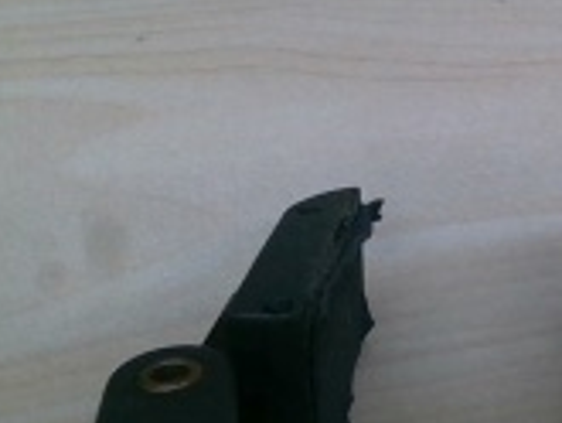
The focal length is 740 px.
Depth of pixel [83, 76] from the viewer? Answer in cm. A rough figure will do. Roughly 14cm.
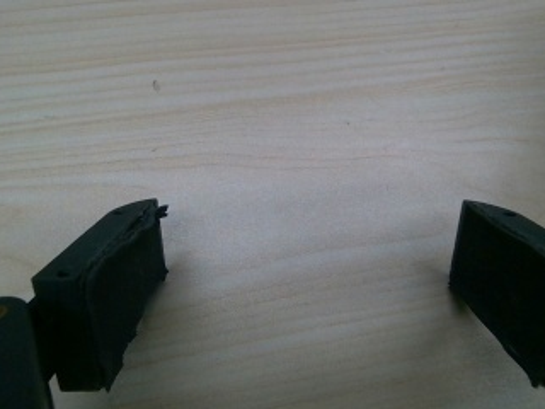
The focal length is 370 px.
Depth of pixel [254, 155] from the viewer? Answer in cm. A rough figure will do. Roughly 12cm.
